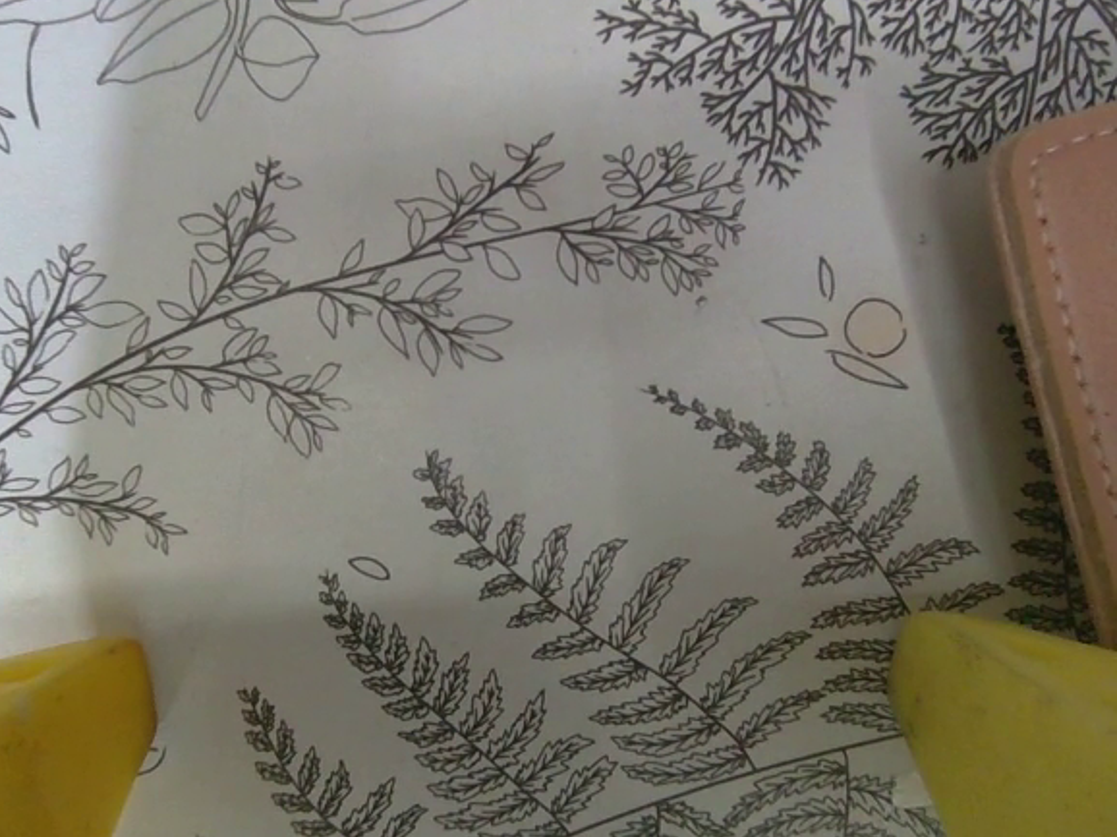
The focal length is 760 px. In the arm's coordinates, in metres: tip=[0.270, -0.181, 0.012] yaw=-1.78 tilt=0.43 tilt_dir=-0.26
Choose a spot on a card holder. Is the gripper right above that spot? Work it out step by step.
Card holder: at (1054, 173)
Going straight down, the gripper lands at: (519, 657)
Error right in the picture ≈ 0.060 m
Error up in the picture ≈ 0.057 m
Picture right, in the arm's axes = (cos(yaw), sin(yaw)) = (cos(-1.78), sin(-1.78)) = (-0.208, -0.978)
Picture up, in the arm's axes = (-sin(yaw), cos(yaw)) = (0.978, -0.208)
Move = error right * picture right + error up * picture up = 0.060 * (-0.208, -0.978) + 0.057 * (0.978, -0.208) = (0.043, -0.071) m
New position = tip + move = (0.270, -0.181) + (0.043, -0.071) = (0.313, -0.252) m
Length of the move = sqrt(0.043^2 + (-0.071)^2) = 0.083 m
Lined up (within 0.02 m)? 0.083 >= 0.02, so no
